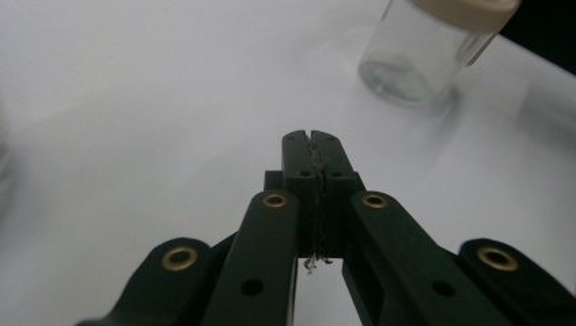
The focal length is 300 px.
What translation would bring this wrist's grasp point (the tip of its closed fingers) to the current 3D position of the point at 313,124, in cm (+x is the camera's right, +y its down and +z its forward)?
(1.4, -2.5, 11.6)

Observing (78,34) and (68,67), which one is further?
(78,34)

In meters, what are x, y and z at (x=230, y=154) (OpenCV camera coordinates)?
(-0.037, -0.006, 0.190)

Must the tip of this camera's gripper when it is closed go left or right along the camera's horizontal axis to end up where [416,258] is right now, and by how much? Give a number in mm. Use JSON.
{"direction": "right", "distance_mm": 21}

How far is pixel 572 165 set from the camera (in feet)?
0.89

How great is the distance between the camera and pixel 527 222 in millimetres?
217

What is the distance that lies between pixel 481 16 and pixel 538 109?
0.19 metres

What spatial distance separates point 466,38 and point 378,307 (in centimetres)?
20.9

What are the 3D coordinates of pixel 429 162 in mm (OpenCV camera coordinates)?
(110, -1, 229)

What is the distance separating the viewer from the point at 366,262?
0.07m

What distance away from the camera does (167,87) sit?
212 mm

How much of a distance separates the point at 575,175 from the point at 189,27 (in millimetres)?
369

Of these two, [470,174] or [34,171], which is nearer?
[34,171]

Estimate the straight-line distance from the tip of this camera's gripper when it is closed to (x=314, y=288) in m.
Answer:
0.08

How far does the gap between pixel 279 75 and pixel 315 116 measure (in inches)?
2.02

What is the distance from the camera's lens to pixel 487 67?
34.9 cm

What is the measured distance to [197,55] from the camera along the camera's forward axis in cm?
24.1

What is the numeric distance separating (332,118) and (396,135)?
55 mm

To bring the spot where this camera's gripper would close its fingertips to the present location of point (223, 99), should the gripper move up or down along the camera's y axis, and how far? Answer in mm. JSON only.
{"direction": "up", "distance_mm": 42}

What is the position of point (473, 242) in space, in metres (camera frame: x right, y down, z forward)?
(0.040, 0.017, 0.064)

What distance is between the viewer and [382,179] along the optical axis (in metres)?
0.21

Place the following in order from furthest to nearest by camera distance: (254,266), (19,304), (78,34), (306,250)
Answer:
(78,34) → (19,304) → (306,250) → (254,266)

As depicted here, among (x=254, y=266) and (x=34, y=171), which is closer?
(x=254, y=266)

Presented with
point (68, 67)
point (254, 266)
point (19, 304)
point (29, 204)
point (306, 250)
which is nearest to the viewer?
point (254, 266)

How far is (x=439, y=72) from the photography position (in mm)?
228

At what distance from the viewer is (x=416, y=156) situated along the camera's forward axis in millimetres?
229

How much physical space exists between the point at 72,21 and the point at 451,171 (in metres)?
0.32
